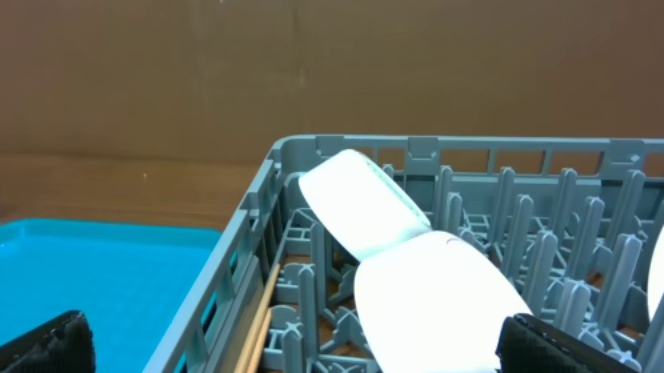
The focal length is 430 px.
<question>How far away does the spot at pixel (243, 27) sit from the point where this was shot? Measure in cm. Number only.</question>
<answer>57.6</answer>
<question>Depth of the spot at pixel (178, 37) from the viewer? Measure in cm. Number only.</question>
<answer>59.5</answer>
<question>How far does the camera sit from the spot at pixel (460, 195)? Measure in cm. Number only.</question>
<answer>46.1</answer>
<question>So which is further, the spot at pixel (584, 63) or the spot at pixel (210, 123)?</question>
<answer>spot at pixel (210, 123)</answer>
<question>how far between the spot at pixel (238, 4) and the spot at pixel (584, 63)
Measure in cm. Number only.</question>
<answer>43.8</answer>
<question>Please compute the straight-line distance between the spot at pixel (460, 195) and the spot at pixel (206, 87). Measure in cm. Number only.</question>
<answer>38.8</answer>
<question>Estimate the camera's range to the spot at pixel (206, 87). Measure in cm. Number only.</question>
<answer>62.1</answer>
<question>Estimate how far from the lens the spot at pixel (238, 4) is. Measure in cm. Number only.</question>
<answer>56.4</answer>
